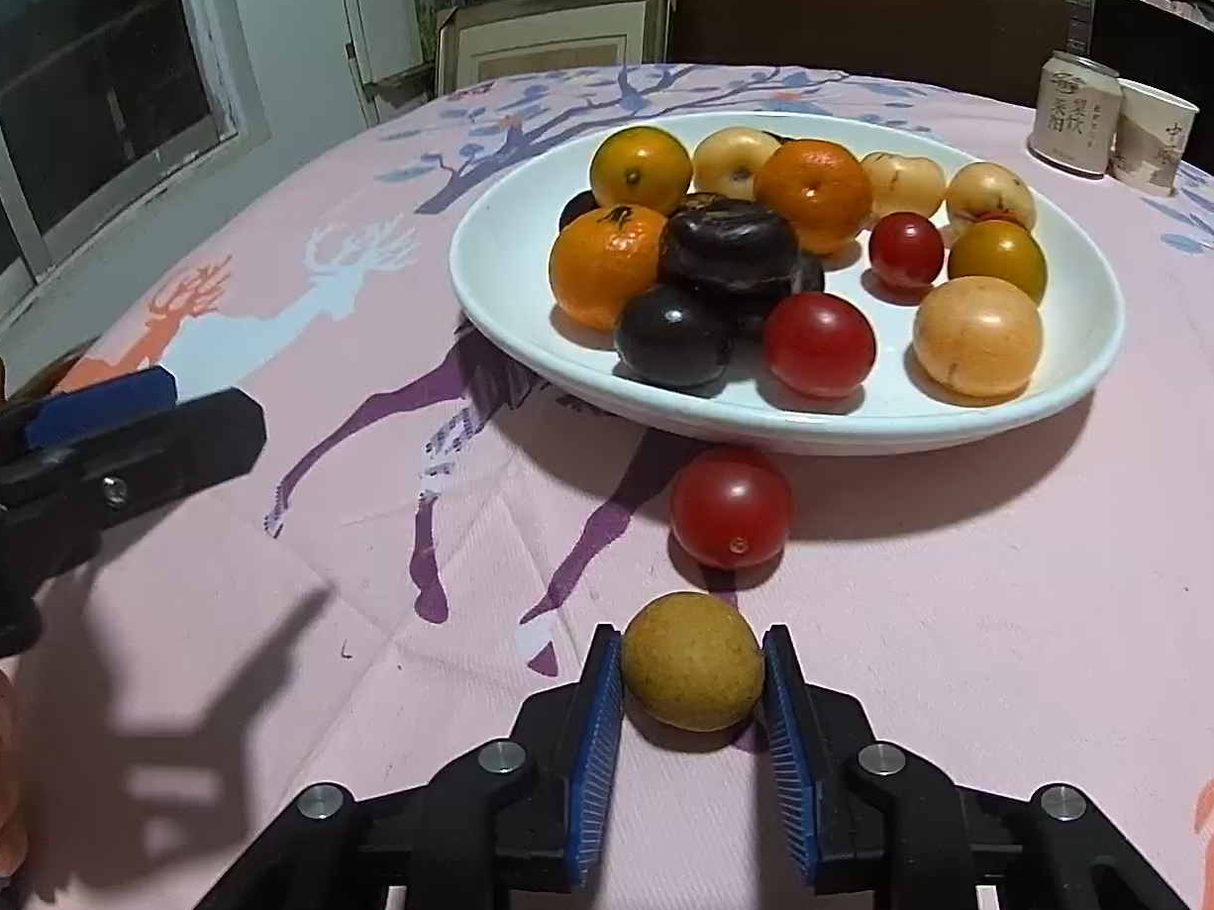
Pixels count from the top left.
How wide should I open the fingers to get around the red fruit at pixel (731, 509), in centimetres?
The red fruit at pixel (731, 509): about 2.9cm.
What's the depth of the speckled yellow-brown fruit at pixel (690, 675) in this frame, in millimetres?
It's roughly 110mm from the lens.
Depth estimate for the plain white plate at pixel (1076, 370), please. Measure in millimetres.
It's 147mm away.
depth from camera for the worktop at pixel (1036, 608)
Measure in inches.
I'd estimate 5.4in.
